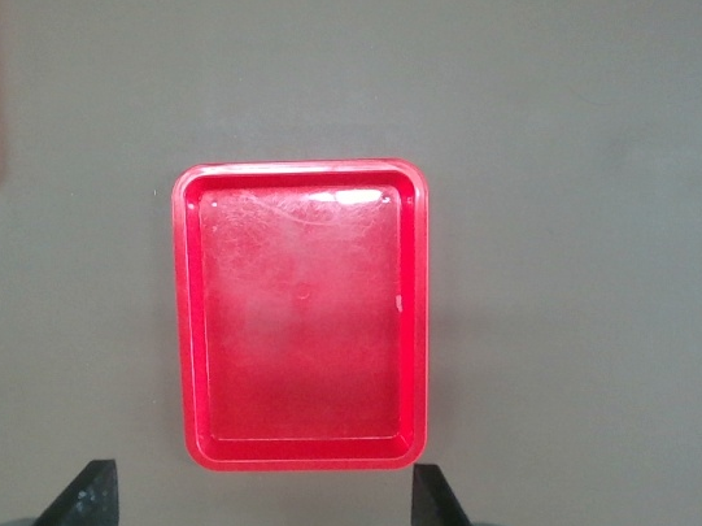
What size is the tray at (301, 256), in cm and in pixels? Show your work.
Physical size: about 33.0 cm
Edge pixels: (298, 162), (306, 467)
Size in the image = sqrt((306 - 298)^2 + (467 - 162)^2) = 305 px
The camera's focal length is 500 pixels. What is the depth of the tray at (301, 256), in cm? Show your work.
Distance from the camera = focal length * physical size / size in the image = 500 * 33.0 / 305 = 54.1 cm
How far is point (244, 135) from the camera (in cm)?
54.0
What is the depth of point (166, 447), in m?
0.585
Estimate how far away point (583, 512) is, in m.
0.580
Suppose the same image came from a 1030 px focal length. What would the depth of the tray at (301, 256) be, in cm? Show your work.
Distance from the camera = focal length * physical size / size in the image = 1030 * 33.0 / 305 = 111.4 cm
